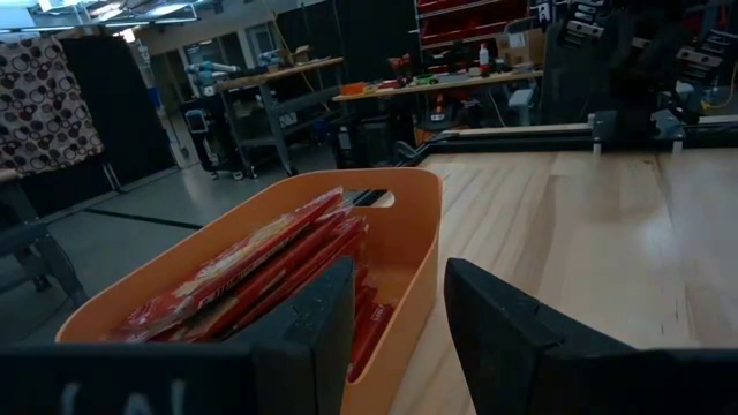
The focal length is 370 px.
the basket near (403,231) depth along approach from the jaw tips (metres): 0.27
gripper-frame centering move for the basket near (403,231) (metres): right 0.02 / down 0.10
